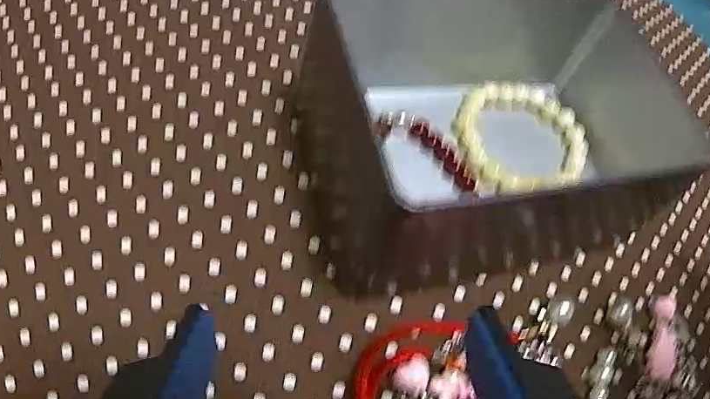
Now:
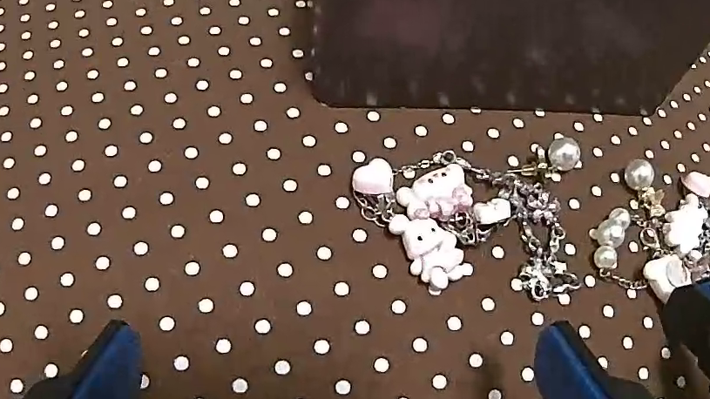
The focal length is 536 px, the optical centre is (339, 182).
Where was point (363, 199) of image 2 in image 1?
[404, 396]
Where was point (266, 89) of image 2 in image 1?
[293, 291]
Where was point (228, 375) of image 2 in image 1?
out of view
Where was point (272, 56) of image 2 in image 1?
[290, 250]
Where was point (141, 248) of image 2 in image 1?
out of view
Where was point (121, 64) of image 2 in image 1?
[137, 272]
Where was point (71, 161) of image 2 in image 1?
hidden
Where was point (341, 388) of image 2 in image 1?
out of view
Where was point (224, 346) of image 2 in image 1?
out of view
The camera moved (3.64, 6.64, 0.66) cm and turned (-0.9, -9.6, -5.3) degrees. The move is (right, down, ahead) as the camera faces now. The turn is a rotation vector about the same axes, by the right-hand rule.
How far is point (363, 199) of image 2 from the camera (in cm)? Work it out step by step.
Same point in image 1: (404, 396)
Lens distortion: too large to triangulate
Estimated depth ≈ 16.0 cm
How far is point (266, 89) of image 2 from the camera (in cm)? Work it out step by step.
Same point in image 1: (293, 291)
Lens distortion: small
Corrected for the turn = (293, 291) rotated by (0.9, 9.6, 5.3) degrees = (373, 282)
Parallax in y = 282 - 89 = 193 px
Pixels from centre = 282 - 182 = 100 px
Depth = (focal length * move down - pixels from centre * move ahead) / parallax = (536 * 6.64 - 100 * 0.66) / 193 = (3559.04 - 66) / 193 = 3493.04 / 193 = 18.1 cm
